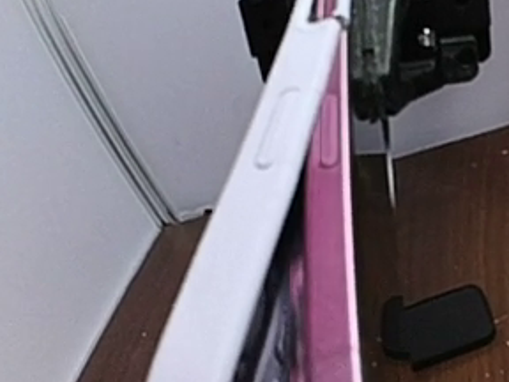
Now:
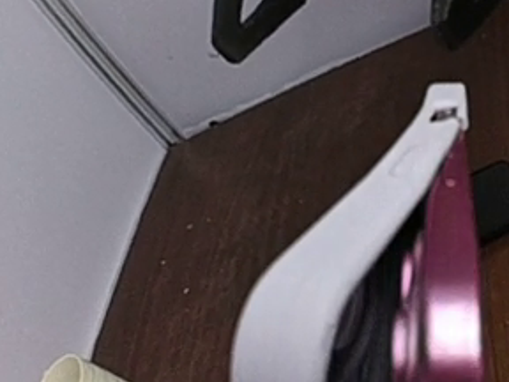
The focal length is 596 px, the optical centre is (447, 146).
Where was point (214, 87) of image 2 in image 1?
[215, 178]
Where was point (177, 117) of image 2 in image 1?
[175, 199]
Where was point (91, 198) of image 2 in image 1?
[82, 261]
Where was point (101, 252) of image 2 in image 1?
[85, 313]
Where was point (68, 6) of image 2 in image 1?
[88, 75]
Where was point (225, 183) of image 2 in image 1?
hidden
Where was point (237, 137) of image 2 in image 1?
hidden
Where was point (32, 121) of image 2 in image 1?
[39, 177]
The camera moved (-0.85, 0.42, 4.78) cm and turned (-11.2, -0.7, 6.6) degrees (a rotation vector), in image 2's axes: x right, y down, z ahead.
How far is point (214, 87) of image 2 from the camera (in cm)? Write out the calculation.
Match in image 1: (215, 178)
Lens distortion: too large to triangulate
Depth by eye ≈ 91.1 cm
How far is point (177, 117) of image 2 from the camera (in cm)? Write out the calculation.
Match in image 1: (175, 199)
Lens distortion: too large to triangulate
Depth by eye ≈ 94.9 cm
